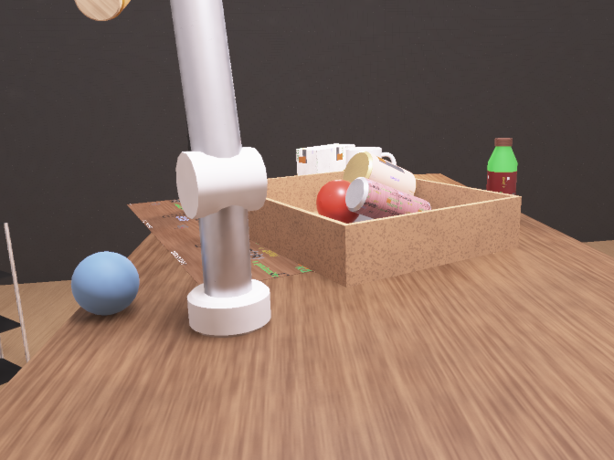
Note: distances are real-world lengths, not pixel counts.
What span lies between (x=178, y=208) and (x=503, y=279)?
0.717 metres

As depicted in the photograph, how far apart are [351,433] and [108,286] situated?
1.016 feet

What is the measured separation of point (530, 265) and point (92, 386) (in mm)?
537

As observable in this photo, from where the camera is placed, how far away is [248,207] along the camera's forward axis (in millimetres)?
530

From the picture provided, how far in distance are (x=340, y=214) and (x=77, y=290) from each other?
405 millimetres

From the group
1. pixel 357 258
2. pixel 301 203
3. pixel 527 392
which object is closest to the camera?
pixel 527 392

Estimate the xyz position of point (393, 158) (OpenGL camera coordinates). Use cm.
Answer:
(21.4, 17.8, -136.4)

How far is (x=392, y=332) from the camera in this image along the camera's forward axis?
526 mm

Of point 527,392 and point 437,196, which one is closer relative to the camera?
point 527,392

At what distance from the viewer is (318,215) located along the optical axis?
0.692m

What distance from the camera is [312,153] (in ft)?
4.444

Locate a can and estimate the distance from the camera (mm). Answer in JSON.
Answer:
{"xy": [381, 200], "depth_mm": 800}

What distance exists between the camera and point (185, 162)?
0.511m

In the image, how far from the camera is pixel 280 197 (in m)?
1.031

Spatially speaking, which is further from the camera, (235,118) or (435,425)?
(235,118)

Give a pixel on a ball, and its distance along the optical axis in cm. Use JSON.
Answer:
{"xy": [105, 283], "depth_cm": 56.4}

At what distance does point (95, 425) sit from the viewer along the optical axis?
0.395 meters

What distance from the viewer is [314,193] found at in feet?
3.496

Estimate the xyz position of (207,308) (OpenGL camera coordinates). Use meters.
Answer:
(-0.092, -0.074, -0.522)

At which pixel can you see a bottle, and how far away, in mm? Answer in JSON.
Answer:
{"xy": [502, 168], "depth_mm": 957}
